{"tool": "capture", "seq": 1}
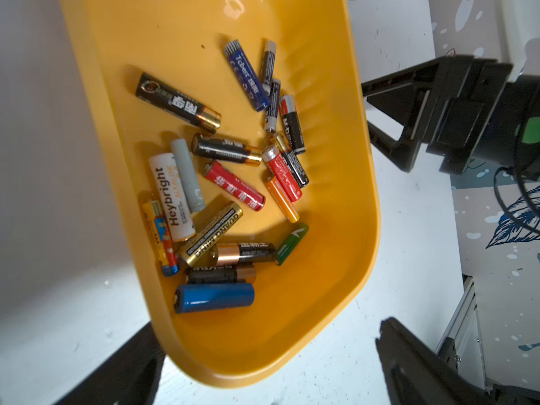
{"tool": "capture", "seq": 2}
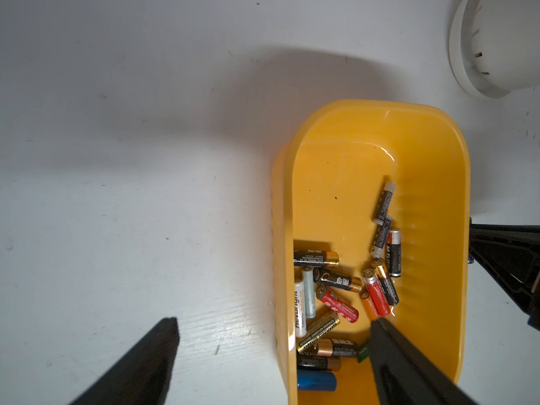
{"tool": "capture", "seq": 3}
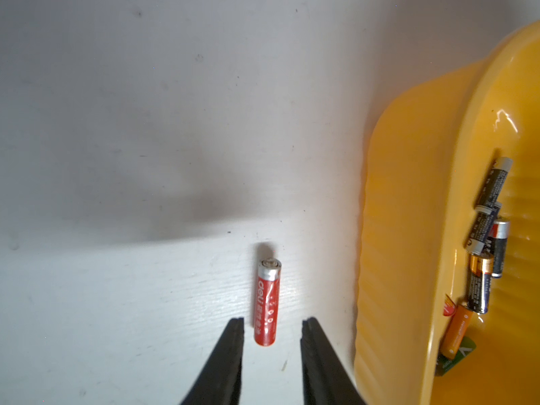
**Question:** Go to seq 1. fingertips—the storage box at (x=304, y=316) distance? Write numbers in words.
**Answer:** five centimetres

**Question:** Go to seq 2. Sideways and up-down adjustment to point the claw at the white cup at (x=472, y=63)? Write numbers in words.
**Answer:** twenty-one centimetres right; ten centimetres up

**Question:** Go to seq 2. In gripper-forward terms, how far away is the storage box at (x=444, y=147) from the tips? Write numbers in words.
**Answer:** twelve centimetres

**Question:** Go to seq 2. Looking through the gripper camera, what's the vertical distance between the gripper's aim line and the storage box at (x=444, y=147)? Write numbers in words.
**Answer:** four centimetres up

